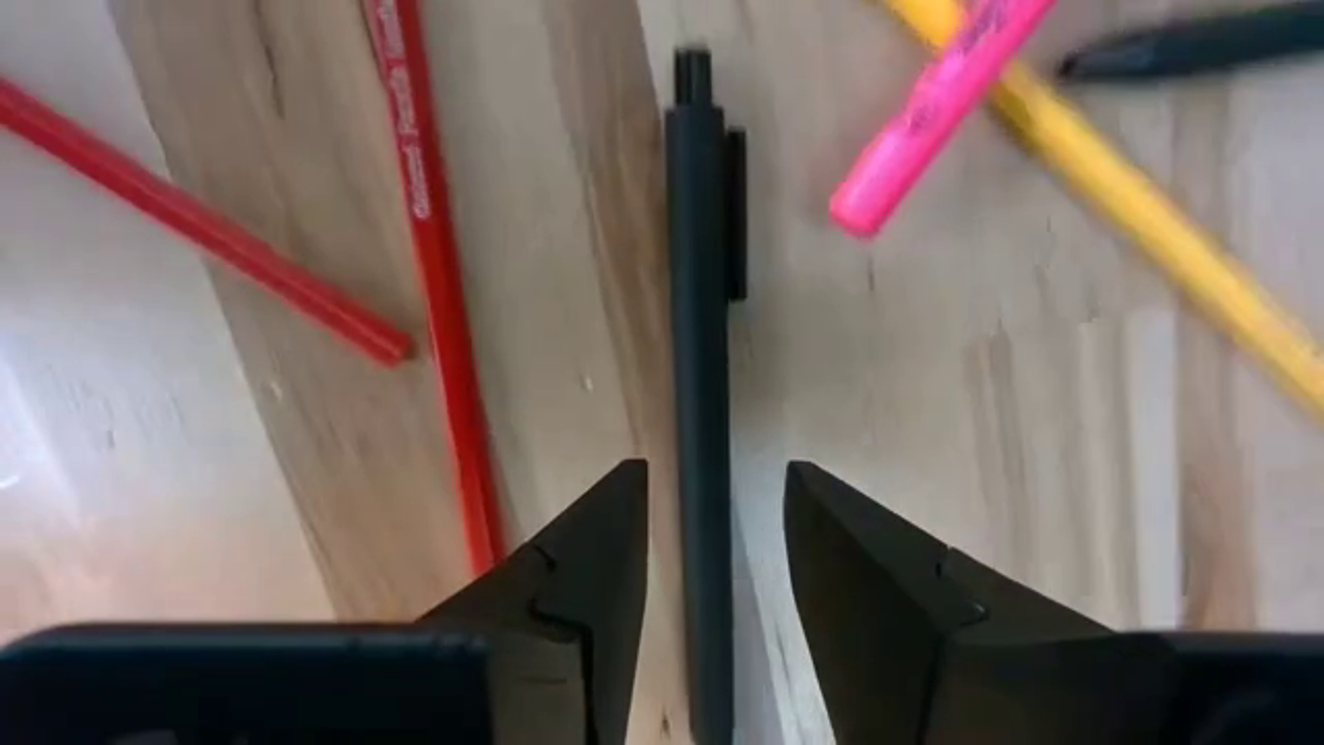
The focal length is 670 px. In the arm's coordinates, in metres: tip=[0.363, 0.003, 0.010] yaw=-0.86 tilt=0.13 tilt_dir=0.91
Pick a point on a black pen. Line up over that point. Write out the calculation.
Black pen: at (704, 354)
Spot straight below the gripper: (723, 457)
Gap right in the picture: about -0.004 m
Gap up in the picture: about 0.020 m
Picture right, in the arm's axes = (cos(yaw), sin(yaw)) = (cos(-0.86), sin(-0.86)) = (0.652, -0.758)
Picture up, in the arm's axes = (-sin(yaw), cos(yaw)) = (0.758, 0.652)
Move = gap right * picture right + gap up * picture up = -0.004 * (0.652, -0.758) + 0.020 * (0.758, 0.652) = (0.013, 0.016) m
New position = tip + move = (0.363, 0.003) + (0.013, 0.016) = (0.376, 0.019) m
Length of the move = sqrt(0.013^2 + 0.016^2) = 0.021 m
Already lined up (within 0.02 m)? 0.021 >= 0.02, so no
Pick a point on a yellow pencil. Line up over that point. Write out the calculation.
Yellow pencil: at (1149, 207)
Spot straight below the gripper: (723, 457)
Gap right in the picture: about 0.075 m
Gap up in the picture: about 0.046 m
Picture right, in the arm's axes = (cos(yaw), sin(yaw)) = (cos(-0.86), sin(-0.86)) = (0.652, -0.758)
Picture up, in the arm's axes = (-sin(yaw), cos(yaw)) = (0.758, 0.652)
Move = gap right * picture right + gap up * picture up = 0.075 * (0.652, -0.758) + 0.046 * (0.758, 0.652) = (0.084, -0.027) m
New position = tip + move = (0.363, 0.003) + (0.084, -0.027) = (0.447, -0.024) m
Length of the move = sqrt(0.084^2 + (-0.027)^2) = 0.088 m
Already lined up (within 0.02 m)? 0.088 >= 0.02, so no
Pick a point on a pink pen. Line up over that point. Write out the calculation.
Pink pen: at (942, 104)
Spot straight below the gripper: (723, 457)
Gap right in the picture: about 0.033 m
Gap up in the picture: about 0.061 m
Picture right, in the arm's axes = (cos(yaw), sin(yaw)) = (cos(-0.86), sin(-0.86)) = (0.652, -0.758)
Picture up, in the arm's axes = (-sin(yaw), cos(yaw)) = (0.758, 0.652)
Move = gap right * picture right + gap up * picture up = 0.033 * (0.652, -0.758) + 0.061 * (0.758, 0.652) = (0.068, 0.015) m
New position = tip + move = (0.363, 0.003) + (0.068, 0.015) = (0.431, 0.018) m
Length of the move = sqrt(0.068^2 + 0.015^2) = 0.070 m
Already lined up (within 0.02 m)? 0.070 >= 0.02, so no
